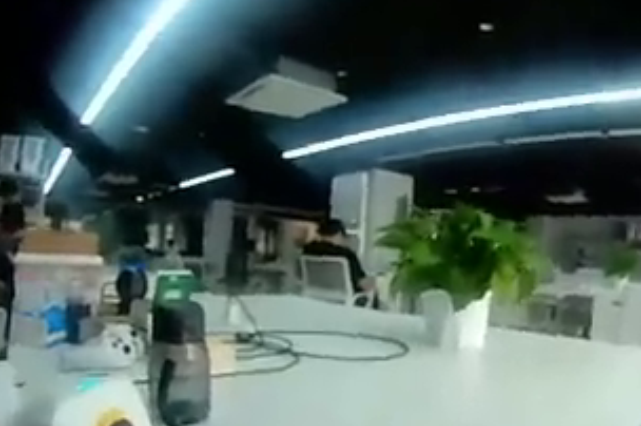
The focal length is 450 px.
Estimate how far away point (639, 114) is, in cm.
376.2
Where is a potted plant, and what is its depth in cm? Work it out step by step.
Pixel: (462, 252)
Opposite edges: (419, 298), (516, 226)
Span in the image = sqrt((516 - 419)**2 + (298 - 226)**2) = 121 px
Real span ~ 25.9 cm
Distance = focal length * real span / span in the image = 450 * 25.9 / 121 = 96.3 cm
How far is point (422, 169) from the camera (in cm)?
546.4
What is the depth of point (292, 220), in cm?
546.9
